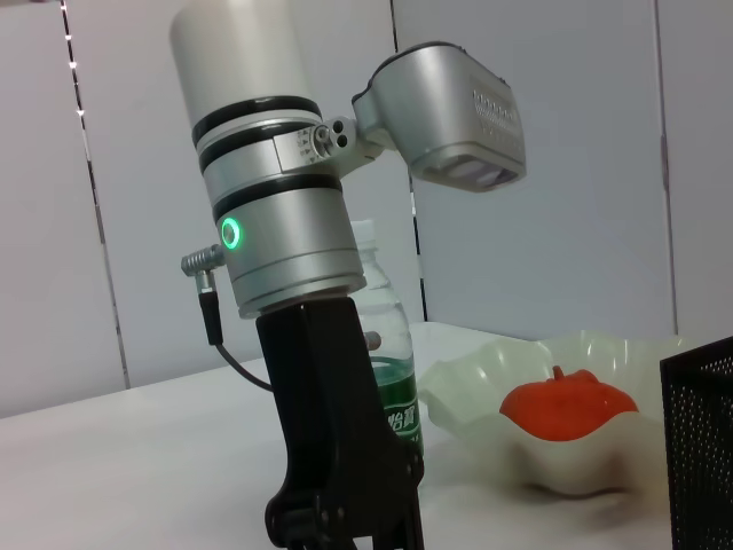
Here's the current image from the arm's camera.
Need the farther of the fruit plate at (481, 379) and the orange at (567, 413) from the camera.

the fruit plate

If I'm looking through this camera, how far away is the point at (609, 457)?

38 cm

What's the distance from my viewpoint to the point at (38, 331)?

78 cm

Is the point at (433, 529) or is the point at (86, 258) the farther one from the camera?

the point at (86, 258)

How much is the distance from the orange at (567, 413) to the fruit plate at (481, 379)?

14 cm

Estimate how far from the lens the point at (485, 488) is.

44 cm

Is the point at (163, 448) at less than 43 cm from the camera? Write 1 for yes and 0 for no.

0

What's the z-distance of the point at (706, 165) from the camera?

59 cm

